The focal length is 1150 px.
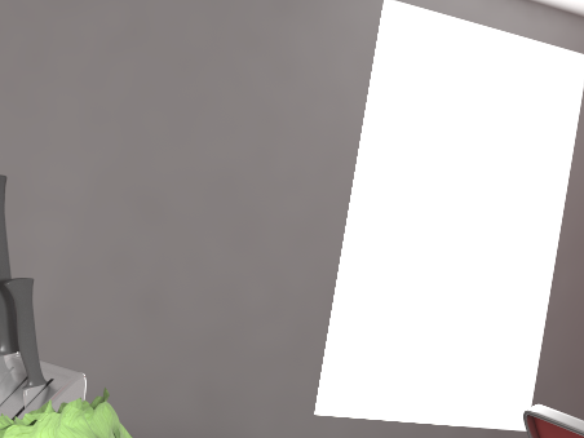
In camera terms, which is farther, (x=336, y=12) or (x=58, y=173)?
(x=336, y=12)

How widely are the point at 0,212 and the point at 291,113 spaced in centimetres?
464

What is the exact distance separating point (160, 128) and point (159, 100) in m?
0.13

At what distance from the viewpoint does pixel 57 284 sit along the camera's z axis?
515cm

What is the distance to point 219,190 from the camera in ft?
17.8

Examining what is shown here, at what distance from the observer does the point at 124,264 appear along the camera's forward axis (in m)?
5.26

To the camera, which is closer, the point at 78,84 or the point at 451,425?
the point at 78,84

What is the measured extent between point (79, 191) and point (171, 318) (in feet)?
2.36

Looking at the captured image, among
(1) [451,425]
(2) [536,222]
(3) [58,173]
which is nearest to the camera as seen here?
(3) [58,173]

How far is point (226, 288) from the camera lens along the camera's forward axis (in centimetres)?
546

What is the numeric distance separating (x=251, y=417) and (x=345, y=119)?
4.98ft

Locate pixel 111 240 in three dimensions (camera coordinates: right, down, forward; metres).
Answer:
(-0.80, 0.10, 5.23)

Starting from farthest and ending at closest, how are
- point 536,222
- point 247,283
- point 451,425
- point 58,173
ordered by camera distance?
point 536,222 → point 451,425 → point 247,283 → point 58,173

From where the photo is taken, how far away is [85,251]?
17.0 feet

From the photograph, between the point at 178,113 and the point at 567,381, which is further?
the point at 567,381

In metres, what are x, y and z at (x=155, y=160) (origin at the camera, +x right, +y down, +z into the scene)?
(-0.61, -0.26, 5.29)

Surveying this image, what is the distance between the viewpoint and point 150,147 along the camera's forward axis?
5.27m

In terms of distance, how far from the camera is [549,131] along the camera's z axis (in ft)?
21.1

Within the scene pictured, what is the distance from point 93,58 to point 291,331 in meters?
1.59

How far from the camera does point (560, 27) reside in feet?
20.1

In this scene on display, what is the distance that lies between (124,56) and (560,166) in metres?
2.52

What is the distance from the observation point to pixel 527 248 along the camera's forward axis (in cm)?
645

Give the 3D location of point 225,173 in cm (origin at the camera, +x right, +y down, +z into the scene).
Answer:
(-31, -21, 542)
